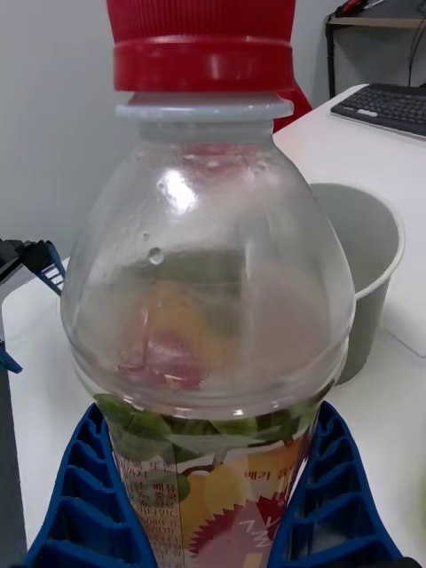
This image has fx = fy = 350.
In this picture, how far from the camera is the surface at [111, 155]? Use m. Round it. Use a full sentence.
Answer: The camera sees the surface at [111, 155] at a depth of 1.56 metres.
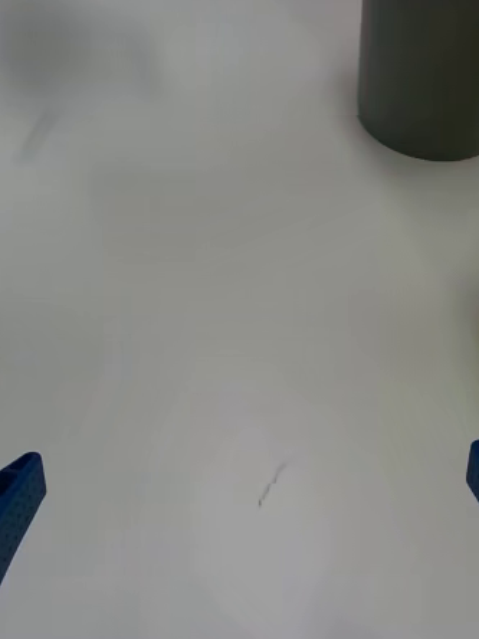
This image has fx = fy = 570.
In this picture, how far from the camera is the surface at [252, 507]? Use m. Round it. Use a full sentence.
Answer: The camera sees the surface at [252, 507] at a depth of 0.37 metres.
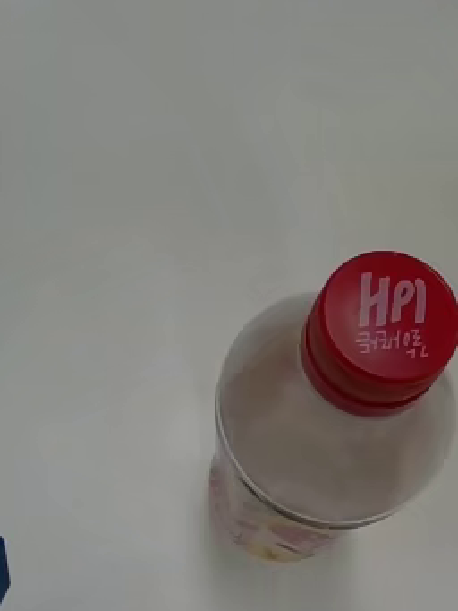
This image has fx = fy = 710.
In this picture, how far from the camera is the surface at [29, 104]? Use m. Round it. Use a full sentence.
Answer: The camera sees the surface at [29, 104] at a depth of 0.41 metres.
